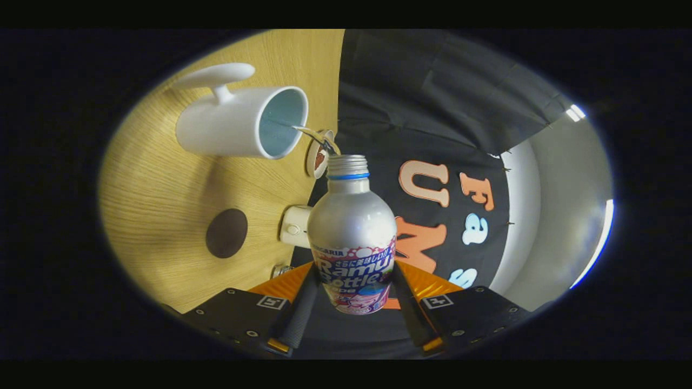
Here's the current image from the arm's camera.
<question>What's the distance from my viewpoint to the dark coaster seen at (227, 233)? Answer in a sentence.</question>
<answer>The dark coaster seen at (227, 233) sits about 221 mm away.</answer>
<question>Compute the depth of the cup seen at (238, 127) in camera coordinates. Answer in a sentence.</question>
<answer>Its depth is about 89 mm.</answer>
<question>Identify the one closer to the camera: the surface at (285, 312) or the surface at (335, 297). Answer in a sentence.</question>
<answer>Pretty sure it's the surface at (285, 312).</answer>
